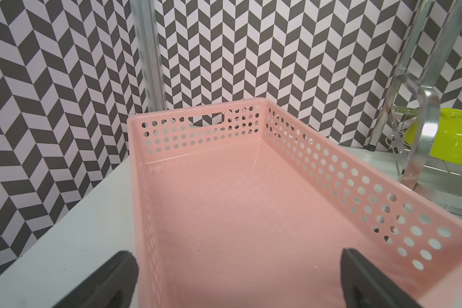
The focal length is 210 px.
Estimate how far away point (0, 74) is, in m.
0.237
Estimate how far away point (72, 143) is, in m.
0.335
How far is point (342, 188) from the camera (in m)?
0.276
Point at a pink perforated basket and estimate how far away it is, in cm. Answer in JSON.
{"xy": [254, 200], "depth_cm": 29.5}
